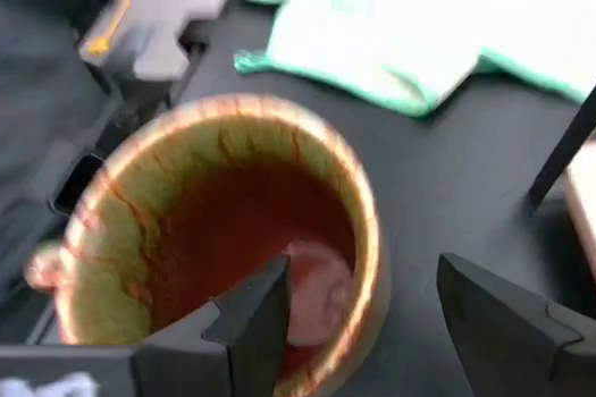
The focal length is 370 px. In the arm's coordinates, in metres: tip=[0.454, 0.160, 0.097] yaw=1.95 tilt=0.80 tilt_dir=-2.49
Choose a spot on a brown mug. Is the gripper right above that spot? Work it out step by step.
Brown mug: at (229, 129)
Going straight down, the gripper lands at: (363, 268)
Offset right in the picture ~ -0.044 m
Offset up in the picture ~ 0.050 m
Picture right, in the arm's axes = (cos(yaw), sin(yaw)) = (cos(1.95), sin(1.95)) = (-0.370, 0.929)
Picture up, in the arm's axes = (-sin(yaw), cos(yaw)) = (-0.929, -0.370)
Move = offset right * picture right + offset up * picture up = -0.044 * (-0.370, 0.929) + 0.050 * (-0.929, -0.370) = (-0.030, -0.059) m
Target = tip + move = (0.454, 0.160) + (-0.030, -0.059) = (0.424, 0.101) m
Distance to move = sqrt((-0.030)**2 + (-0.059)**2) = 0.066 m
Lined up (within 0.02 m)? 0.066 >= 0.02, so no
